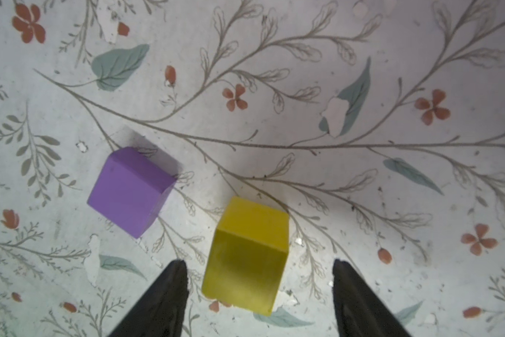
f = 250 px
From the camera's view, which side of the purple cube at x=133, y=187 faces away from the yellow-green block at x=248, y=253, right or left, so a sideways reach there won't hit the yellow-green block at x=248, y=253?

left

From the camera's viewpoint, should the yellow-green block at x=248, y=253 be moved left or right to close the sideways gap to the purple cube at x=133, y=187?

left

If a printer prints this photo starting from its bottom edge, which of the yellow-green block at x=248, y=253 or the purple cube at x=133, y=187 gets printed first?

the yellow-green block

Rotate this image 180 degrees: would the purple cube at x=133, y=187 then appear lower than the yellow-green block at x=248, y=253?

yes

